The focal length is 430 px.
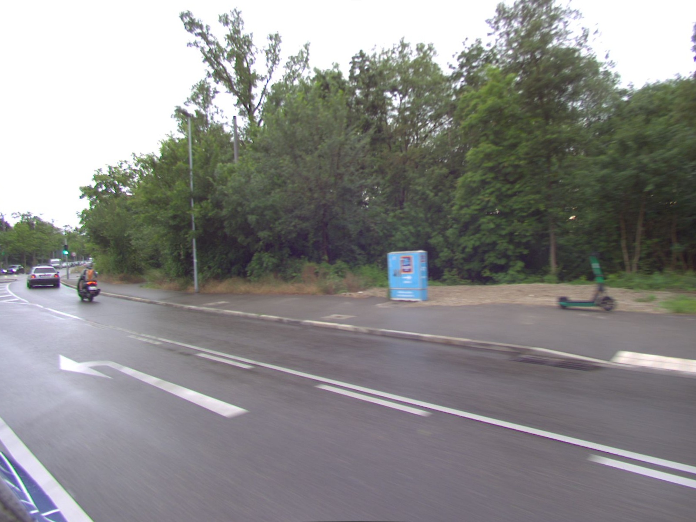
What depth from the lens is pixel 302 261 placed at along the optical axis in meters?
20.0

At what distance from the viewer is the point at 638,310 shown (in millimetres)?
9659

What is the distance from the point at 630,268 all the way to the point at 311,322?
1375 centimetres

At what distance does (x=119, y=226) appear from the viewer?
30853mm

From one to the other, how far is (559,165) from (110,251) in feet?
106

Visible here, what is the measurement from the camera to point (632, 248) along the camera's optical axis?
1645 centimetres

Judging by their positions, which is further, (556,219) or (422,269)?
(556,219)

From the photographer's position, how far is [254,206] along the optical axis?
695 inches

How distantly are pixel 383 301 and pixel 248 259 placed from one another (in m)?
11.4

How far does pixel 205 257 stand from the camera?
21.0 m

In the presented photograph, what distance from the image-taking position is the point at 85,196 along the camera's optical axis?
265 feet

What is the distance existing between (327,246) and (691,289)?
13394mm

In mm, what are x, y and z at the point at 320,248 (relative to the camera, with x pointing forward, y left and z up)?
(20164, 1283, 582)

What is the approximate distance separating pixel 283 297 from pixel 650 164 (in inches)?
523

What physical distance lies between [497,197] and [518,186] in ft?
3.20

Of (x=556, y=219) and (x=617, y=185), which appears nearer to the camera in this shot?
(x=617, y=185)

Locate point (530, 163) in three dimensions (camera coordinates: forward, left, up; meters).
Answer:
(17.19, -7.32, 3.79)

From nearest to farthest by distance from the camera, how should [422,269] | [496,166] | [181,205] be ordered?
[422,269] → [496,166] → [181,205]

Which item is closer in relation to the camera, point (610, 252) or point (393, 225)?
point (610, 252)

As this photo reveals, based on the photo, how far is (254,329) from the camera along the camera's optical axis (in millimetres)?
10557

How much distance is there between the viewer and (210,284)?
20.8 m

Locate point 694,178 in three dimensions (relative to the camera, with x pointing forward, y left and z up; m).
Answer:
(14.85, -12.11, 2.82)

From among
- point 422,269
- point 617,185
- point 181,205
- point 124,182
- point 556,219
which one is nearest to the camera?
point 422,269
